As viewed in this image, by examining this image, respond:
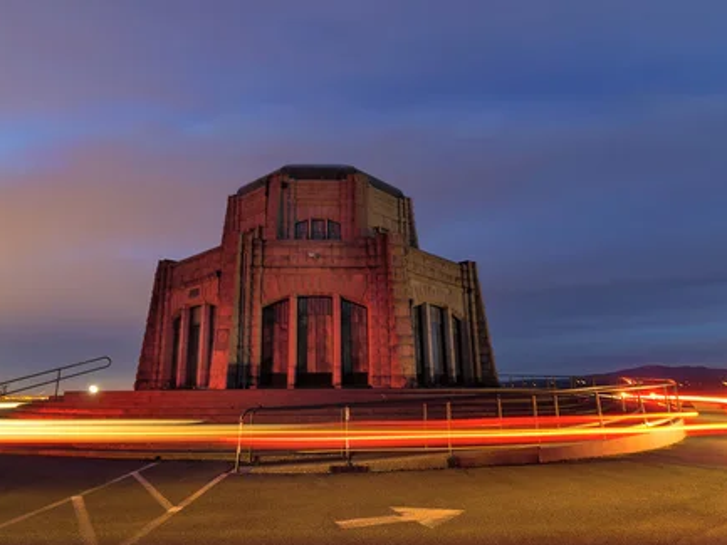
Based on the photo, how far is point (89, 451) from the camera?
39.7 ft

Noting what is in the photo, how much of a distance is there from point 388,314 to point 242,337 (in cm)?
675

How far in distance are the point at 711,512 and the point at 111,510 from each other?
24.9 feet

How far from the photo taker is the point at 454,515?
20.6ft

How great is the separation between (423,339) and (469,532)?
20.3 metres

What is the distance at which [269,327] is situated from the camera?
24.1 metres

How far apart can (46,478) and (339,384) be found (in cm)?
1383

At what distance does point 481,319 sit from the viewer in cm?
2940

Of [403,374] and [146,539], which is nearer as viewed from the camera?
[146,539]

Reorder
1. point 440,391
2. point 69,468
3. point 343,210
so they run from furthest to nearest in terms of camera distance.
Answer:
point 343,210
point 440,391
point 69,468

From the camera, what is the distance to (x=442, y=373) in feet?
87.7

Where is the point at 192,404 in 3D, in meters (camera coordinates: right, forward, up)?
(-5.74, 16.89, -4.44)

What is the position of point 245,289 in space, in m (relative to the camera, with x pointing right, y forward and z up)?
(-5.50, 23.43, -0.80)

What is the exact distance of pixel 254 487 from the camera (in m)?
8.23

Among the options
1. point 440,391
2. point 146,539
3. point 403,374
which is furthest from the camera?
point 403,374

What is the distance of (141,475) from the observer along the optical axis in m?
9.41

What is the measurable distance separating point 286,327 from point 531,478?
16.8m

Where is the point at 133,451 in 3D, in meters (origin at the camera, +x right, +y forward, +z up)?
(-5.36, 11.77, -4.19)

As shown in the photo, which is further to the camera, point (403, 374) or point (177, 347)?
point (177, 347)

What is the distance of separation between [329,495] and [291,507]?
81cm

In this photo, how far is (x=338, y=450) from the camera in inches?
442

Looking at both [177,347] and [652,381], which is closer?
[652,381]

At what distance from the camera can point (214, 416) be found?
1573cm
